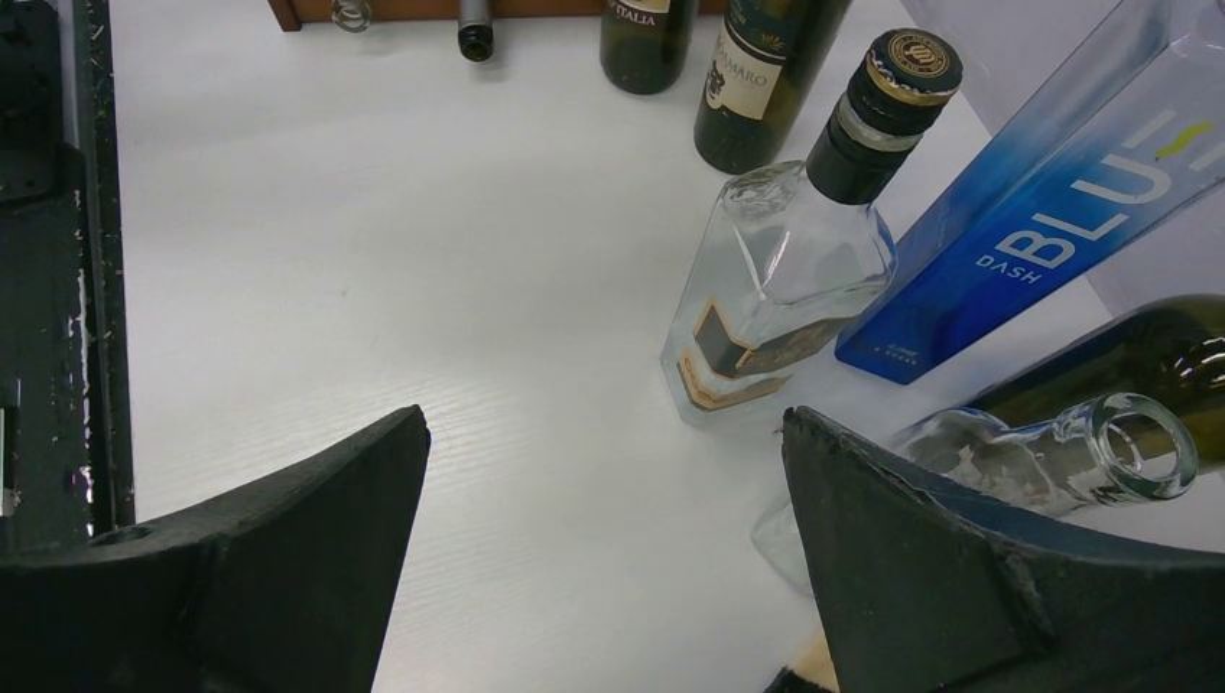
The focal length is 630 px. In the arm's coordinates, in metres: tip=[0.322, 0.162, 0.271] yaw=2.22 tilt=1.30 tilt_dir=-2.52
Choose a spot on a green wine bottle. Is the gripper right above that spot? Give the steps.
Green wine bottle: at (640, 75)
Spot straight below the gripper: (563, 541)
Offset right in the image ≈ 0.050 m
Offset up in the image ≈ 0.367 m
Image right, in the arm's axes = (cos(yaw), sin(yaw)) = (cos(2.22), sin(2.22)) = (-0.605, 0.797)
Image up, in the arm's axes = (-sin(yaw), cos(yaw)) = (-0.797, -0.605)
Move = offset right × image right + offset up × image up = 0.050 × (-0.605, 0.797) + 0.367 × (-0.797, -0.605) = (-0.323, -0.182) m
New position = tip + move = (0.322, 0.162) + (-0.323, -0.182) = (-0.001, -0.020) m
Distance to move = √((-0.323)² + (-0.182)²) = 0.371 m
Lined up (within 0.02 m)? 0.371 ≥ 0.02, so no
